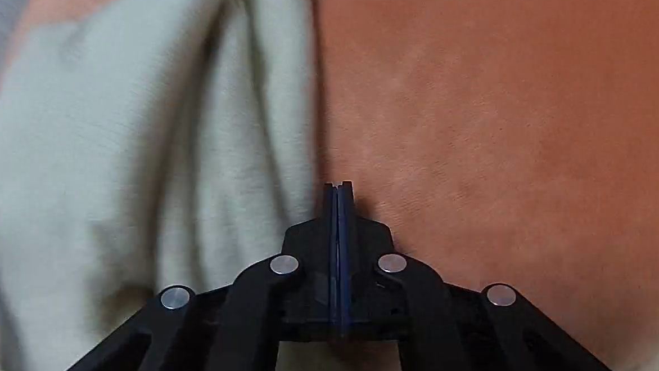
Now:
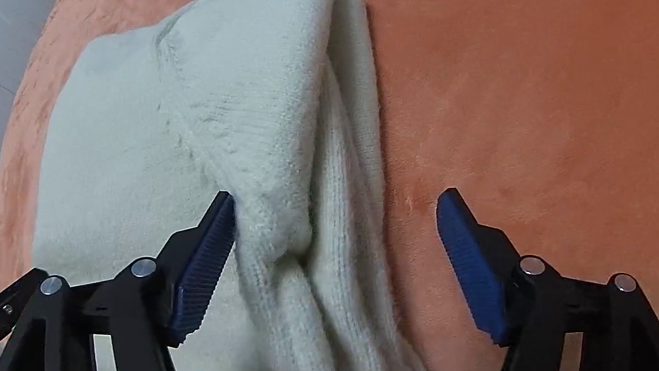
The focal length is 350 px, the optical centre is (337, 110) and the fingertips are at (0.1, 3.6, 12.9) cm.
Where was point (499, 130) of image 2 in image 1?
[461, 114]
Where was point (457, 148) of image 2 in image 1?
[408, 136]
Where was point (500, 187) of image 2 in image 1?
[460, 183]
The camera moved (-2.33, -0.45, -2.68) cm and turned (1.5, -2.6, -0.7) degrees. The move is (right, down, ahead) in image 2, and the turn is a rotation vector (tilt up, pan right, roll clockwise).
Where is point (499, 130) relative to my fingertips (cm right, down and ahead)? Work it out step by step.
Match in image 1: (461, 114)
Lens distortion: too large to triangulate
Estimated depth: about 15.5 cm
Right of the camera: about 7.8 cm
Down from the camera: about 1.0 cm
Offset = (right, down, depth) - fingertips = (7.8, 1.0, 15.5) - (0.1, 3.6, 12.9) = (7.7, -2.6, 2.6) cm
Between the fingers? no
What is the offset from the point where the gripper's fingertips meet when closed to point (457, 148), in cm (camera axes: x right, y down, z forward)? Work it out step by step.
Match in image 1: (408, 136)
Lens distortion: too large to triangulate
Estimated depth: about 16.1 cm
Right of the camera: about 5.8 cm
Down from the camera: about 1.8 cm
Offset = (right, down, depth) - fingertips = (5.8, 1.8, 16.1) - (0.1, 3.6, 12.9) = (5.7, -1.8, 3.2) cm
Between the fingers? no
